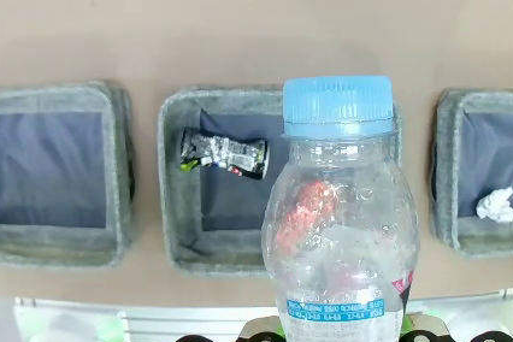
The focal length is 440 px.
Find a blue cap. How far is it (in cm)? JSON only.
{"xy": [346, 106], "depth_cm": 10.3}
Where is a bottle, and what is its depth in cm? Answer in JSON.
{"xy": [341, 234], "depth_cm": 9.9}
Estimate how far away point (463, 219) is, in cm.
63.0
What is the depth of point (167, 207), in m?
0.497
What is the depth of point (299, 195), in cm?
10.4
